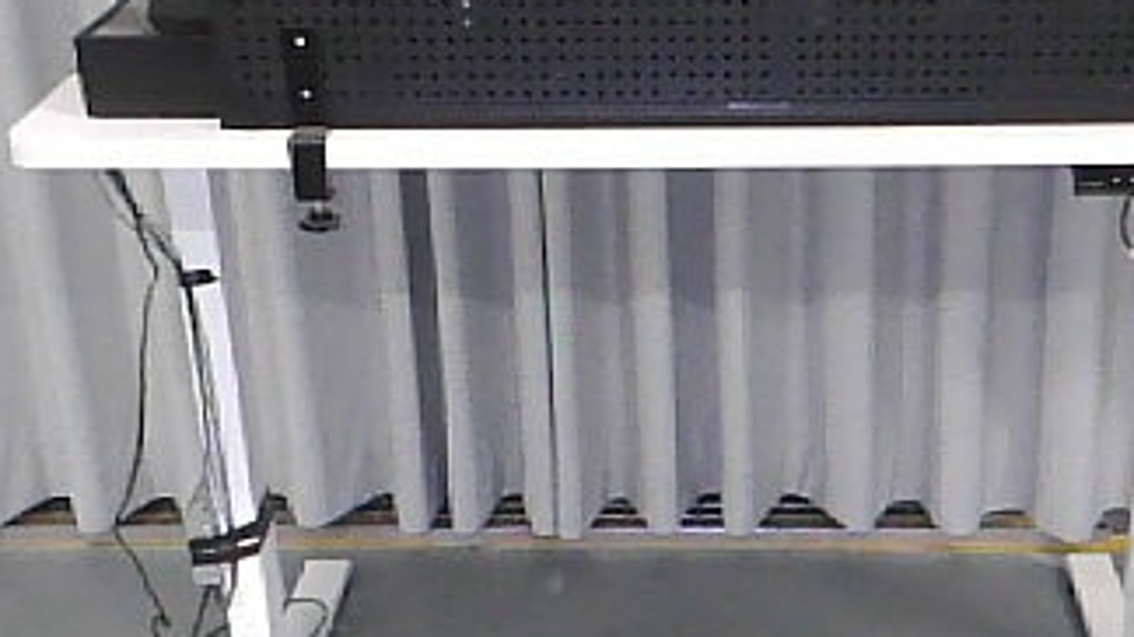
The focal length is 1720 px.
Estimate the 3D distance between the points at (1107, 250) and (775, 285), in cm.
44.5
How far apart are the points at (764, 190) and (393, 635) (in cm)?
76.1
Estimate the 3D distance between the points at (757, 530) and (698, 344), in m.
0.278
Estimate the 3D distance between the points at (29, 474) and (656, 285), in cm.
99.3
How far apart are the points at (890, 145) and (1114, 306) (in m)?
0.913
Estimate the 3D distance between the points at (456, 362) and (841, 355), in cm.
52.6
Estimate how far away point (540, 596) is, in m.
2.322
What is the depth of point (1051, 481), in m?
2.385
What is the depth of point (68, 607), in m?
2.461
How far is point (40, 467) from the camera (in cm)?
254.2
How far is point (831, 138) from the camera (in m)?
1.496
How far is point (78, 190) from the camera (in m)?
2.365
